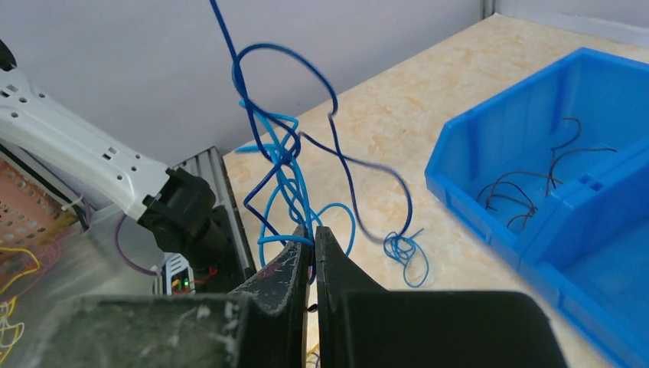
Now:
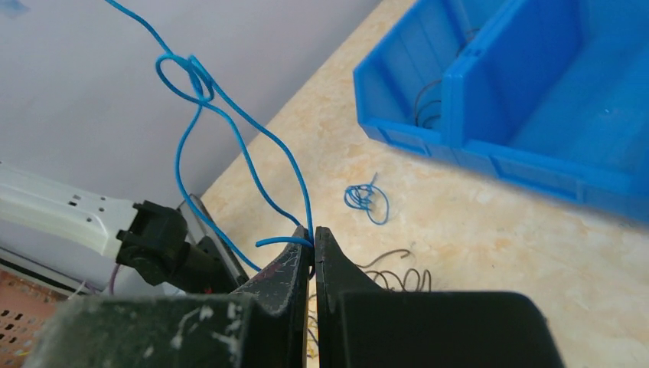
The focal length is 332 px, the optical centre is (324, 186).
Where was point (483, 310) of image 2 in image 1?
on the gripper
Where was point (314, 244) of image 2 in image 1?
on the gripper
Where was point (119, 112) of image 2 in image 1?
[173, 42]
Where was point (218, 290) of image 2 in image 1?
[224, 274]
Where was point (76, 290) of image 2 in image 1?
[72, 202]
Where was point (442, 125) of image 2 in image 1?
[523, 234]
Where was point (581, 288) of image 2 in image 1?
out of view
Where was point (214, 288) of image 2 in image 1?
[221, 270]
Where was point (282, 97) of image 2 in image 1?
[338, 84]
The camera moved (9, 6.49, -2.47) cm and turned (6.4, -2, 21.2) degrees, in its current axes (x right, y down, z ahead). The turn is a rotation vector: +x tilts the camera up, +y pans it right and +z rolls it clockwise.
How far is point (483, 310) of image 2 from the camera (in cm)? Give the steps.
Same point in image 1: it moves with the camera, so can't triangulate
Estimated depth: about 3.3 cm
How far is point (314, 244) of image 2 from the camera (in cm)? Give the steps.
Same point in image 1: it moves with the camera, so can't triangulate
Estimated depth: about 11.8 cm
